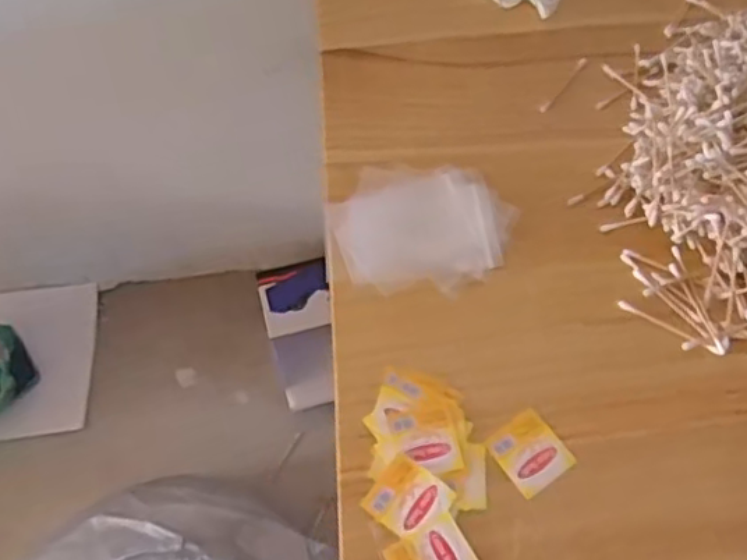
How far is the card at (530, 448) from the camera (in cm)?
48.9
